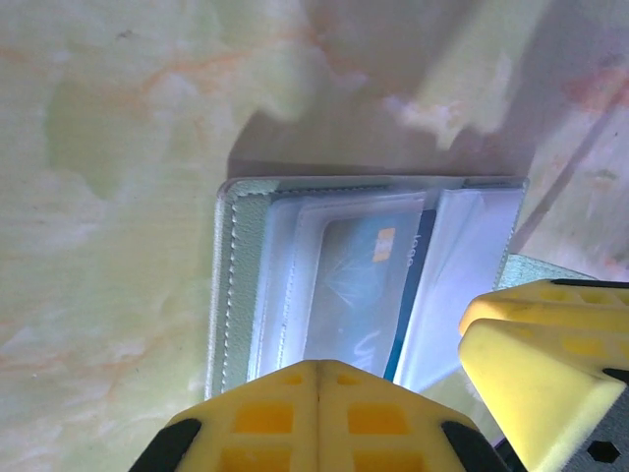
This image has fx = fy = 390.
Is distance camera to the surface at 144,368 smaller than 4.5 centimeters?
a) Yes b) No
b) No
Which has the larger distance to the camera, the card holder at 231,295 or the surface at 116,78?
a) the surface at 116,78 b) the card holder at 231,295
b) the card holder at 231,295
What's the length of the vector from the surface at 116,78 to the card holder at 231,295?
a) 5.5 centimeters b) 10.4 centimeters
a) 5.5 centimeters
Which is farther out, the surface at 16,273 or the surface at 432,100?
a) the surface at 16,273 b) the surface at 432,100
b) the surface at 432,100
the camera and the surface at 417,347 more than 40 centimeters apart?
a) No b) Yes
a) No
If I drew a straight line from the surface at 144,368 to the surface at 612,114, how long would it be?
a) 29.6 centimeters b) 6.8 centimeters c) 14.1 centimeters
a) 29.6 centimeters
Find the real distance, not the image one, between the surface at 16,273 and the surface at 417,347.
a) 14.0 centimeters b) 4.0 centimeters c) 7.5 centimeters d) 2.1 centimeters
a) 14.0 centimeters
